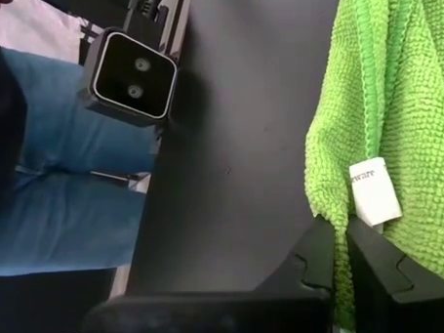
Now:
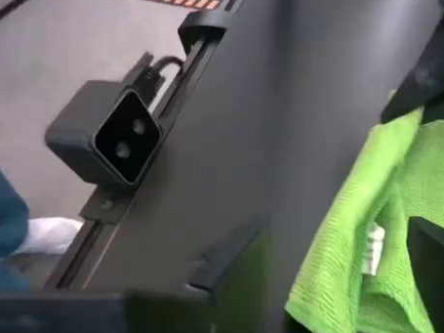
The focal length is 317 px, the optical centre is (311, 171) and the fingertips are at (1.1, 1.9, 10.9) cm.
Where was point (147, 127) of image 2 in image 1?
[153, 62]
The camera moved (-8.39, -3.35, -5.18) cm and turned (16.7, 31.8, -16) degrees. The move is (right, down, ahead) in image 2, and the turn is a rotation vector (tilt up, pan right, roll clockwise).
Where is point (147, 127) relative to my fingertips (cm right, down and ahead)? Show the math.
In image 1: (153, 62)
Lens distortion: small
With the camera's turn undone = (153, 62) rotated by (-16.7, -31.8, 16) degrees = (-98, 39)
Disparity in x = -98 - 147 = -245 px
Pixels from centre = -98 - 311 = -409 px
Depth = (focal length × move right - pixels from centre × move ahead) / disparity = (317 × (-8.39) - (-409) × (-5.18)) / (-245) = (-2659.63 - 2118.62) / (-245) = -4778.25 / (-245) = 19.5 cm
Right of the camera = (x - centre x) × depth / focal length = (147 - 311) × 19.5 / 317 = -10.1 cm
Down from the camera = (y - centre y) × depth / focal length = (127 - 171) × 19.5 / 317 = -2.7 cm
Offset = (right, down, depth) - fingertips = (-10.1, -2.7, 19.5) - (1.1, 1.9, 10.9) = (-11.2, -4.6, 8.6) cm
Between the fingers? no
